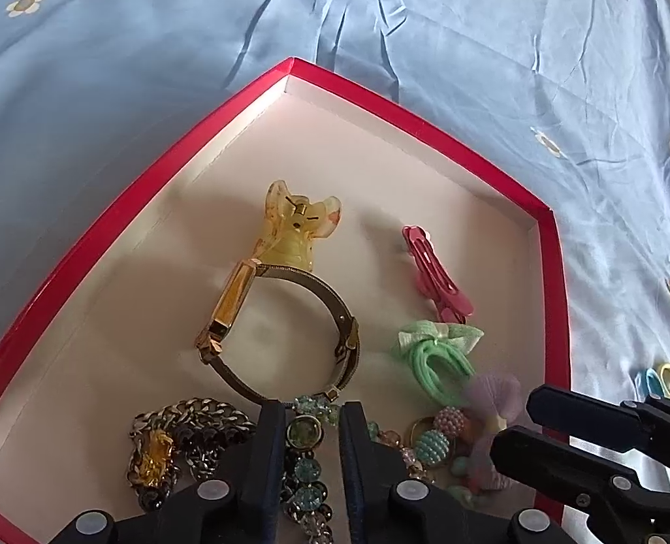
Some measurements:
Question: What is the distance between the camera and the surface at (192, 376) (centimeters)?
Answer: Estimated at 13.2 cm.

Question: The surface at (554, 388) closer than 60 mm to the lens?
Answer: No.

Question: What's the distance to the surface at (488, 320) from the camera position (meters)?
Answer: Close to 0.204 m.

